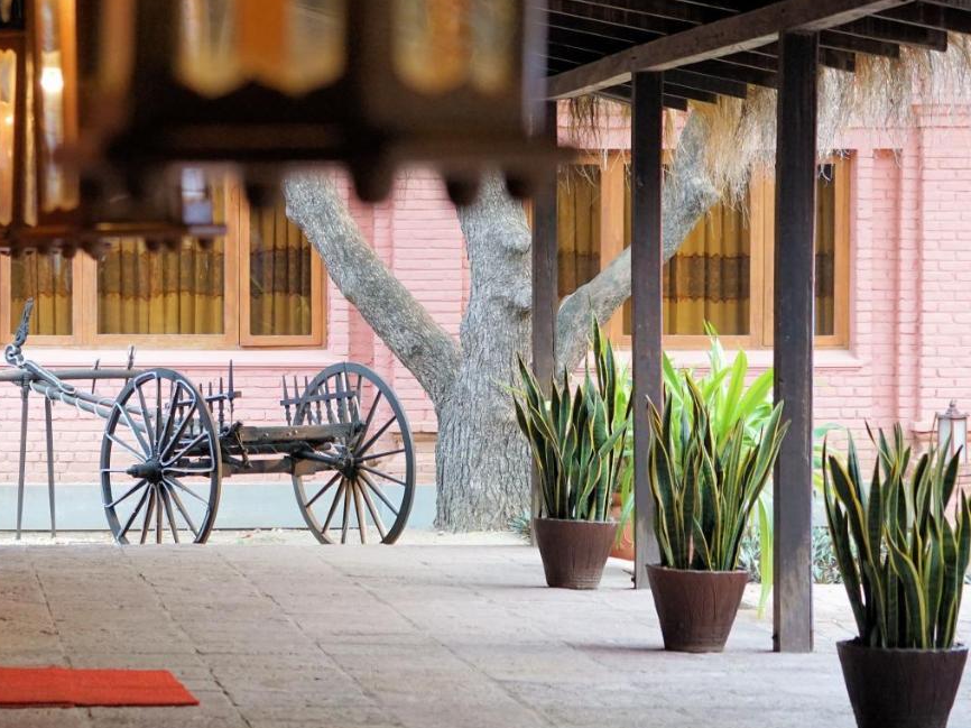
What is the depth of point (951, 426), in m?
24.64
